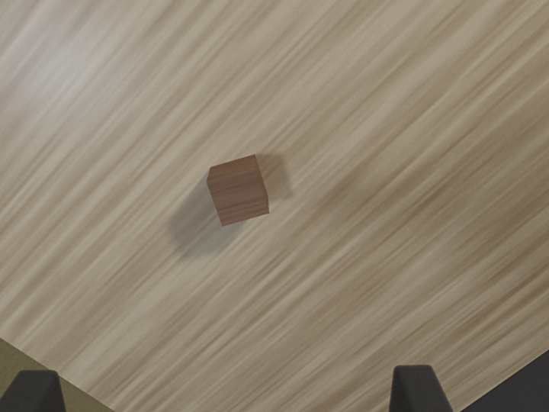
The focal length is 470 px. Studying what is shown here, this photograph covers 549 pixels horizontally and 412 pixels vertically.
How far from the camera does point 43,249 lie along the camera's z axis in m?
0.253

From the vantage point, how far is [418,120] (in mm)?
235

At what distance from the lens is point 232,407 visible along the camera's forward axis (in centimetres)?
30.0

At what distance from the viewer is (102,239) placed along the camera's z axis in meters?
0.252

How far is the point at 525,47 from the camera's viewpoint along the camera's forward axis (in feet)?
0.735

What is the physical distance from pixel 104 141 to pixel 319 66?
0.365 feet

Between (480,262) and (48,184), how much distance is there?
23.9 centimetres

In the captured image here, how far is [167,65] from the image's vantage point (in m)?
0.220

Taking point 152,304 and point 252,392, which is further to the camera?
point 252,392

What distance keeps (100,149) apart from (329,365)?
184mm

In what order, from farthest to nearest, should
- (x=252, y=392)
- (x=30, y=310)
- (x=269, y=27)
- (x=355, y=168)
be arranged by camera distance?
1. (x=252, y=392)
2. (x=30, y=310)
3. (x=355, y=168)
4. (x=269, y=27)

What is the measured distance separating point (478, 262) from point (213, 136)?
16.5 cm

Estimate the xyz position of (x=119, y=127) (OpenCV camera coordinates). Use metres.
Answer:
(-0.076, -0.039, 0.230)

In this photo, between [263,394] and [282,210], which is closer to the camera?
[282,210]

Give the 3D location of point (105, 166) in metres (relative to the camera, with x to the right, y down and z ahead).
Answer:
(-0.085, -0.020, 0.237)

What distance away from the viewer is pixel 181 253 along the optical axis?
257mm

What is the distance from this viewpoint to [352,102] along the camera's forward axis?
230mm

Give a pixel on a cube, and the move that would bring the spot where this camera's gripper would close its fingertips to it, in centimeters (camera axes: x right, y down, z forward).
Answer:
(238, 190), offset (-0.6, -5.3, 10.7)
